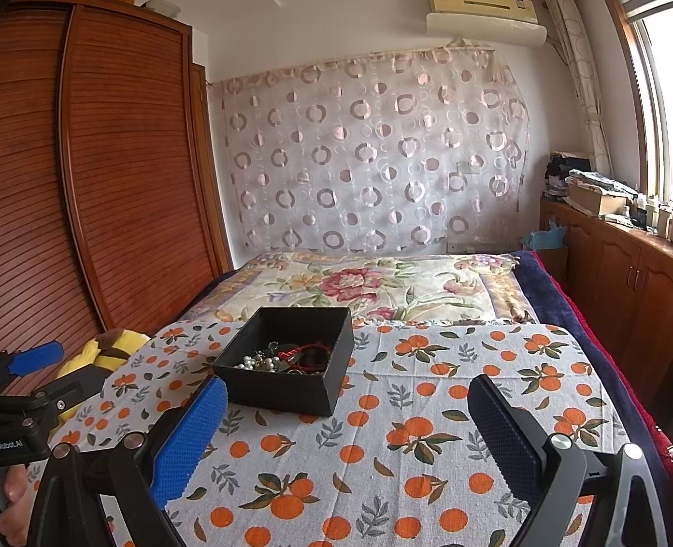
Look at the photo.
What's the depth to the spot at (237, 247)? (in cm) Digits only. 242.9
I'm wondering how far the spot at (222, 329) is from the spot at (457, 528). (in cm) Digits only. 43.6
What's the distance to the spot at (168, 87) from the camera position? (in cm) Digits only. 98.9
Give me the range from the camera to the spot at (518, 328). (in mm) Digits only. 350
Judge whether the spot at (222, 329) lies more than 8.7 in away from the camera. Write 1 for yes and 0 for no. 1
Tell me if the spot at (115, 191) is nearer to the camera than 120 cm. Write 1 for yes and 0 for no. 1
